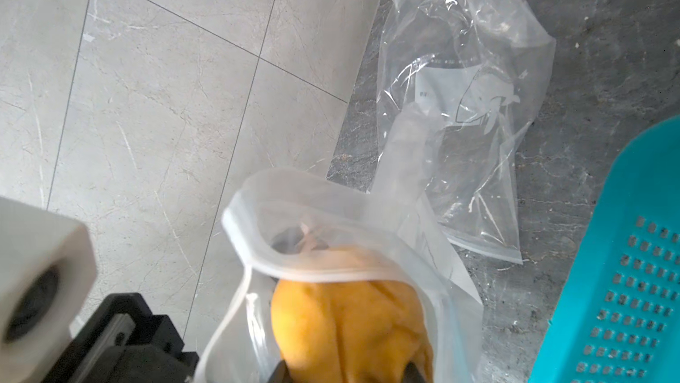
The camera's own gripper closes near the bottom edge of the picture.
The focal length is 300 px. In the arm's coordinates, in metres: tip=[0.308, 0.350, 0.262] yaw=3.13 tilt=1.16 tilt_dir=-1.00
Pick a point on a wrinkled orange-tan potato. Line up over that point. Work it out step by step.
Wrinkled orange-tan potato: at (346, 320)
Where the gripper would land: (545, 361)
Offset right in the image ≈ 0.016 m, ignoring height (the point only appears left of the landing spot because of the viewpoint)
Offset up in the image ≈ 0.014 m
Image right, in the arm's axes = (cos(yaw), sin(yaw)) = (cos(3.13), sin(3.13)) = (-1.000, 0.012)
Image up, in the arm's axes = (-sin(yaw), cos(yaw)) = (-0.012, -1.000)
Move = offset right * image right + offset up * image up = 0.016 * (-1.000, 0.012) + 0.014 * (-0.012, -1.000) = (-0.016, -0.014) m
Target = tip + move = (0.308, 0.350) + (-0.016, -0.014) = (0.292, 0.336) m
Length of the move = sqrt((-0.016)^2 + (-0.014)^2) = 0.021 m
Lined up before the move (within 0.02 m)? 0.021 >= 0.02, so no
